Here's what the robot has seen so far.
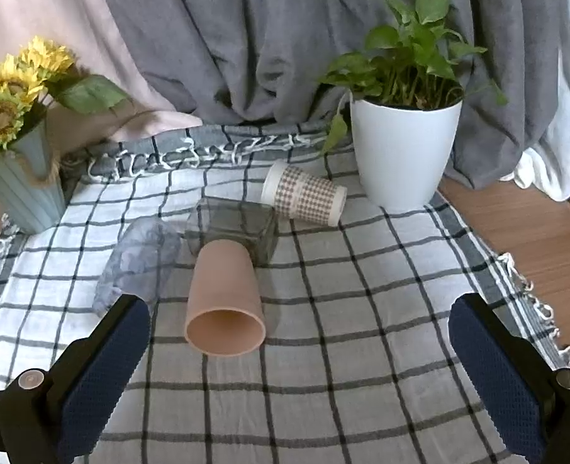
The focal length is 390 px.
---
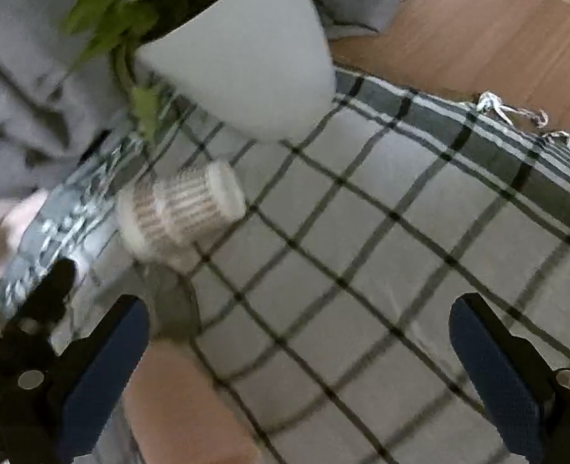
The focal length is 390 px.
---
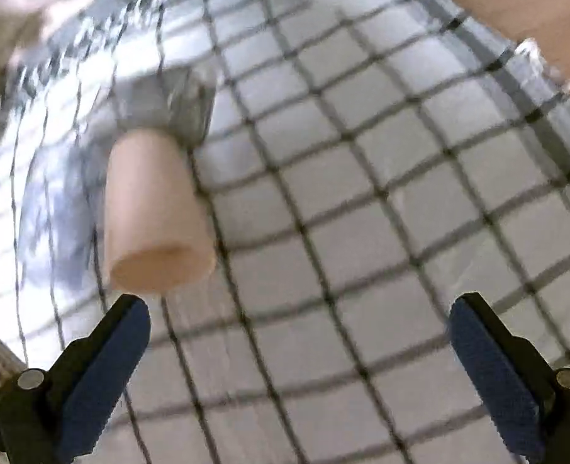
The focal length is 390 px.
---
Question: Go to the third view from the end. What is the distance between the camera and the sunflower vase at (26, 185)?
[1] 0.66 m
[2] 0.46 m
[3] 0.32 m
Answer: [2]

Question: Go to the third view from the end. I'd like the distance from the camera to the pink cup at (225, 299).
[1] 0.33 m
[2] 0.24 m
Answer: [1]

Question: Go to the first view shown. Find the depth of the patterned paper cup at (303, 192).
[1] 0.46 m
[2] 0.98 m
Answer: [1]

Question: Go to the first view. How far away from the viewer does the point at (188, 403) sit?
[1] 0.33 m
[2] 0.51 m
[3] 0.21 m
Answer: [1]

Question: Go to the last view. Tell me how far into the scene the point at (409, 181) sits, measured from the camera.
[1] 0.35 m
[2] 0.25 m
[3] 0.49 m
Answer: [2]

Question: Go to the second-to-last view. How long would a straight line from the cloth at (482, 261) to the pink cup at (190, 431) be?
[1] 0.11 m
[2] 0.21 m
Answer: [2]

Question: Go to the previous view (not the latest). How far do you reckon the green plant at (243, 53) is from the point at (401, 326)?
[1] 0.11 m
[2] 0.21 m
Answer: [2]

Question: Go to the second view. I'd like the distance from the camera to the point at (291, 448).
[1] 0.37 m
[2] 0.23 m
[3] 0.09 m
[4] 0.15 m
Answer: [2]

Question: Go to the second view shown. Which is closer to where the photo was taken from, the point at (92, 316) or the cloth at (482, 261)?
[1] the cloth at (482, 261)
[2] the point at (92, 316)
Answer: [1]

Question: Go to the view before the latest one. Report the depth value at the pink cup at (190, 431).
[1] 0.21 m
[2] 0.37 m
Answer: [1]

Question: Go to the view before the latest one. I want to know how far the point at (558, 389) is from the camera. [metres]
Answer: 0.06 m

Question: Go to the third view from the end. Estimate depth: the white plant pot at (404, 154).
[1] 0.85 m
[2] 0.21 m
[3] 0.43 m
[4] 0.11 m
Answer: [3]

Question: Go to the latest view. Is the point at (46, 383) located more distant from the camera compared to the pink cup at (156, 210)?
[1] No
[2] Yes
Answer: [1]

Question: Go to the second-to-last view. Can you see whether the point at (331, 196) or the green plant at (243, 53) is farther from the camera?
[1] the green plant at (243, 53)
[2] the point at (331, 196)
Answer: [2]

